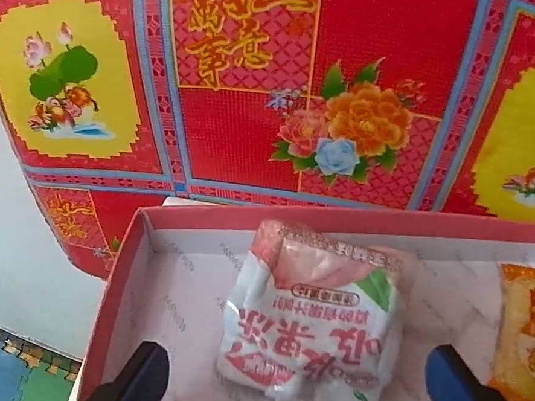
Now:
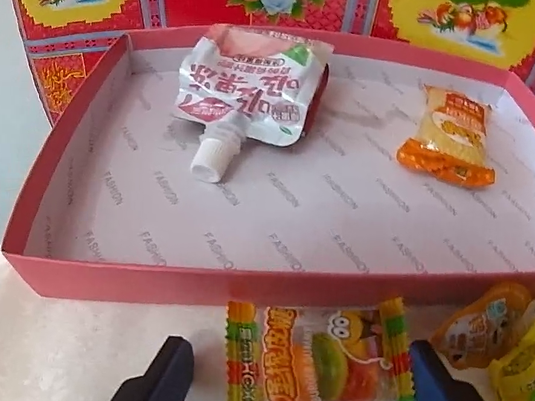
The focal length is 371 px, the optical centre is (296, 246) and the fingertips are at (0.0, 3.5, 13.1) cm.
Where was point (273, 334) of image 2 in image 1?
out of view
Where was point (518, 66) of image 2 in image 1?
out of view
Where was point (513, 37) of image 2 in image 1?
out of view
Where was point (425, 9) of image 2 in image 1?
[514, 174]
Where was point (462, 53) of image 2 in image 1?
out of view
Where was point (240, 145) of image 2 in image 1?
out of view
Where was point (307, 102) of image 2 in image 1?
[390, 370]
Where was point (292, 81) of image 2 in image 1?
[372, 342]
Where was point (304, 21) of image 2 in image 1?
[367, 184]
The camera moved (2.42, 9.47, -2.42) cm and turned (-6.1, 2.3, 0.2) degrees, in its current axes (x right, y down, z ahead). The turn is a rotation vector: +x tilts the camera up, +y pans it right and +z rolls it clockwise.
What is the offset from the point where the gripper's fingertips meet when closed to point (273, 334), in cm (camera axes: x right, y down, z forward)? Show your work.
Same point in image 1: out of view, so can't triangulate
Estimated depth ≈ 10.1 cm
Right of the camera = (x − centre x) × depth ÷ focal length = (273 − 296) × 10.1 ÷ 371 = -0.6 cm
Down from the camera = (y − centre y) × depth ÷ focal length = (334 − 246) × 10.1 ÷ 371 = 2.4 cm
From the fingertips = (right, down, depth) − fingertips = (-0.6, 2.4, 10.1) − (0.0, 3.5, 13.1) = (-0.6, -1.1, -3.0) cm
Would the fingertips close on that exact spot? maybe
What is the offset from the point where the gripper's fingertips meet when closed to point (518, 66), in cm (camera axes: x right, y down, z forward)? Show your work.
Same point in image 1: out of view, so can't triangulate
Estimated depth ≈ 20.5 cm
Right of the camera ≈ 15.8 cm
Down from the camera ≈ -12.8 cm
From the fingertips = (right, down, depth) − fingertips = (15.8, -12.8, 20.5) − (0.0, 3.5, 13.1) = (15.8, -16.3, 7.4) cm
Would the fingertips close on that exact spot? no
